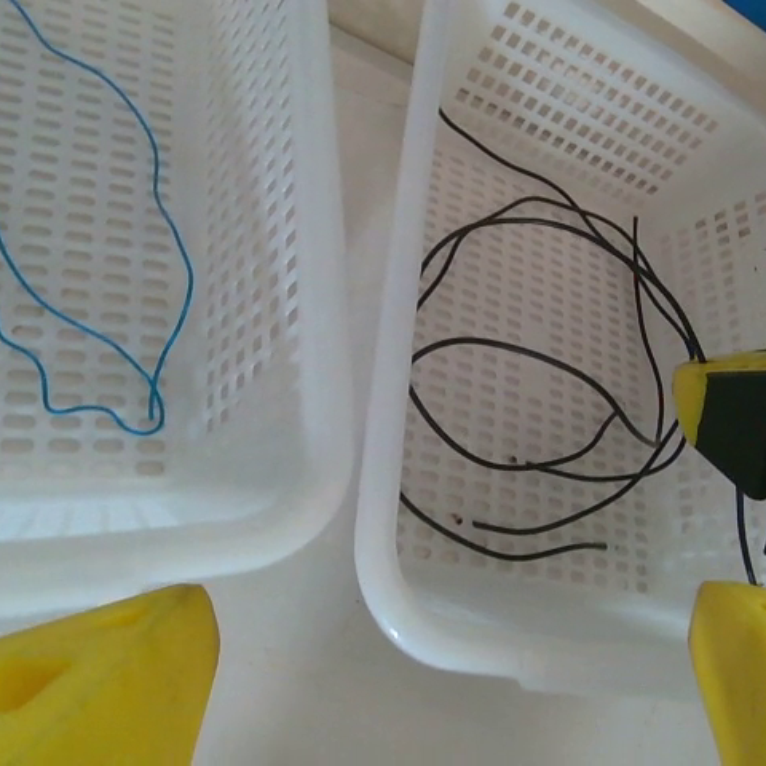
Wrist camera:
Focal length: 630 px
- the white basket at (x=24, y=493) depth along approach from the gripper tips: 12 cm
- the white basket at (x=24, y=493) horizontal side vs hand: left
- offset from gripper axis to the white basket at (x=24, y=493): left 16 cm, down 7 cm
